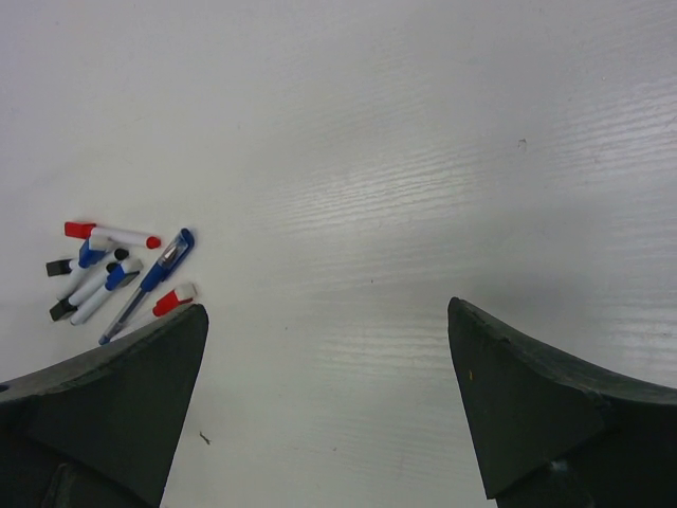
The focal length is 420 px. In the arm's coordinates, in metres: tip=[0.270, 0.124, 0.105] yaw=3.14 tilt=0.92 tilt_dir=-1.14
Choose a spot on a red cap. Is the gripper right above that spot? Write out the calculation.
Red cap: pixel (76, 230)
Where the gripper would land: (408, 283)
Error right in the image ≈ -0.278 m
Error up in the image ≈ 0.033 m
Image right, in the arm's axes = (cos(yaw), sin(yaw)) = (cos(3.14), sin(3.14)) = (-1.000, 0.002)
Image up, in the arm's axes = (-sin(yaw), cos(yaw)) = (-0.002, -1.000)
Move = error right * image right + error up * image up = -0.278 * (-1.000, 0.002) + 0.033 * (-0.002, -1.000) = (0.278, -0.034) m
Target = tip + move = (0.270, 0.124) + (0.278, -0.034) = (0.548, 0.090) m
Length of the move = sqrt(0.278^2 + (-0.034)^2) = 0.280 m
Lined up (within 0.02 m)? 0.280 >= 0.02, so no
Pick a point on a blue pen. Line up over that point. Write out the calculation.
Blue pen: pixel (182, 243)
Where the gripper would land: (408, 283)
Error right in the image ≈ -0.161 m
Error up in the image ≈ 0.021 m
Image right, in the arm's axes = (cos(yaw), sin(yaw)) = (cos(3.14), sin(3.14)) = (-1.000, 0.002)
Image up, in the arm's axes = (-sin(yaw), cos(yaw)) = (-0.002, -1.000)
Move = error right * image right + error up * image up = -0.161 * (-1.000, 0.002) + 0.021 * (-0.002, -1.000) = (0.161, -0.021) m
Target = tip + move = (0.270, 0.124) + (0.161, -0.021) = (0.431, 0.103) m
Length of the move = sqrt(0.161^2 + (-0.021)^2) = 0.162 m
Lined up before moving (within 0.02 m)? 0.162 >= 0.02, so no
